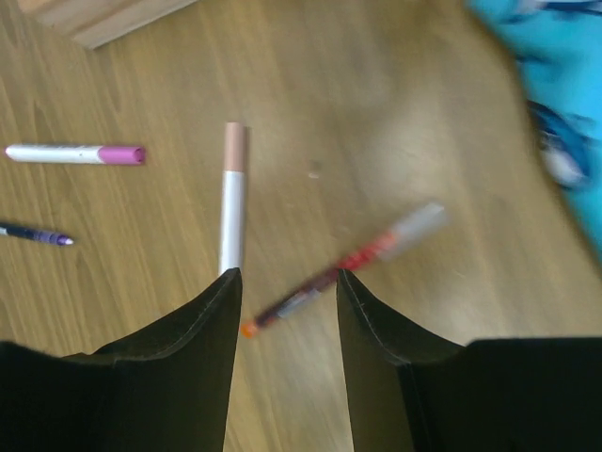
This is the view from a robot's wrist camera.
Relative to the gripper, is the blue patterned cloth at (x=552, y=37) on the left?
no

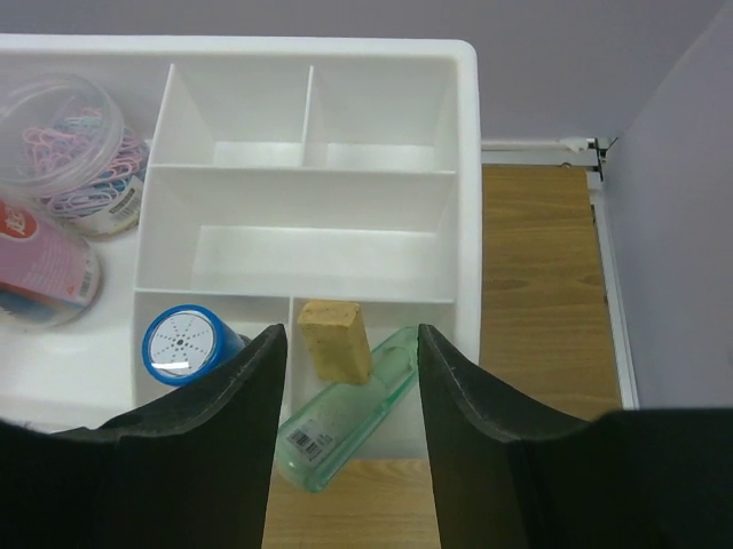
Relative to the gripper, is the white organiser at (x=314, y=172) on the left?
yes

